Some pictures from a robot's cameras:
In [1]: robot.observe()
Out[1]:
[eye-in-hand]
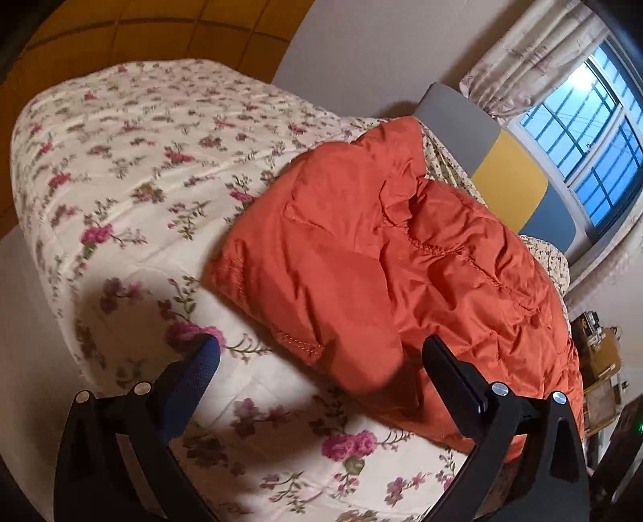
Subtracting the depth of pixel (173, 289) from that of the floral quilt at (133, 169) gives 2.5 cm.
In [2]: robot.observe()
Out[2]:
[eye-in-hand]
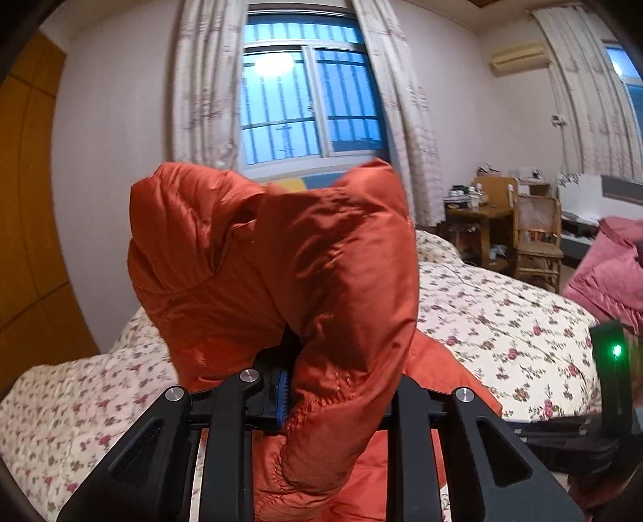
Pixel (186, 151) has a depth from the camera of 104.8 cm.
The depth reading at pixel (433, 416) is 6.2 cm.
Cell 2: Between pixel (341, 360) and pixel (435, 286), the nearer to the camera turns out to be pixel (341, 360).
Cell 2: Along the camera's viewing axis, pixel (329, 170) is 150.7 cm out.
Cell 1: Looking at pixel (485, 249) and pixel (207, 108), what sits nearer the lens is pixel (485, 249).
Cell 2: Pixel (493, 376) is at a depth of 26.6 cm.
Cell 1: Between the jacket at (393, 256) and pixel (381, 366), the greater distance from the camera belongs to the jacket at (393, 256).
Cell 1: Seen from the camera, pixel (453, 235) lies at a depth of 16.2 cm.
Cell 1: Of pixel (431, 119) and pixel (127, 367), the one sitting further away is pixel (431, 119).
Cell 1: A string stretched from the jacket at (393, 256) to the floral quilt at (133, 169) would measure 21.0 cm.
